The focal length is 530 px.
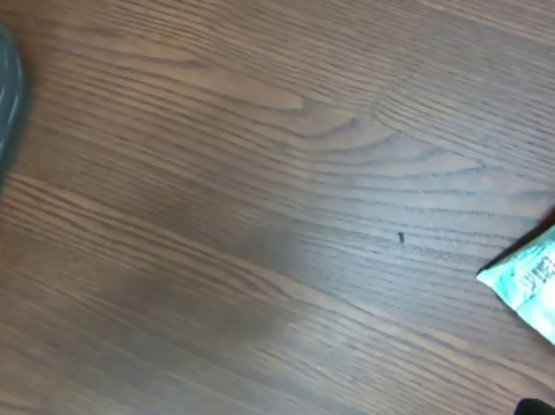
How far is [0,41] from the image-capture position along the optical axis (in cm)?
32.2

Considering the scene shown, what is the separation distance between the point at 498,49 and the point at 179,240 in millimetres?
260

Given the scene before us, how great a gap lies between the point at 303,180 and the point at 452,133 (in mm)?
108

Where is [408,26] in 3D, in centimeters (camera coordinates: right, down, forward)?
(9.0, -12.6, 39.2)

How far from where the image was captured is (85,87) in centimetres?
38.9

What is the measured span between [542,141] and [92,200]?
321mm

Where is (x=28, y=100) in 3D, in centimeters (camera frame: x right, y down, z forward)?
(-18.8, -8.1, 38.7)

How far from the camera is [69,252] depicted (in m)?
0.384

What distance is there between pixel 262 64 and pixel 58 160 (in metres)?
0.167

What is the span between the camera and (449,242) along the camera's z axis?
15.16 inches

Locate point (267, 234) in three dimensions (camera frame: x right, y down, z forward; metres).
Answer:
(-0.008, 0.020, 0.385)

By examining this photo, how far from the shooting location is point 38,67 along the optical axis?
0.390 meters

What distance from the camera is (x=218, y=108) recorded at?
38.9 centimetres

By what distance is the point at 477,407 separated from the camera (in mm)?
380

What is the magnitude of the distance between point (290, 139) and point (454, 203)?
0.122m

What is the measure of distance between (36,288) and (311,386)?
21.7cm

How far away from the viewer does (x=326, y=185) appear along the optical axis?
15.22 inches

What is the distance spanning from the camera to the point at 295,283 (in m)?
0.383
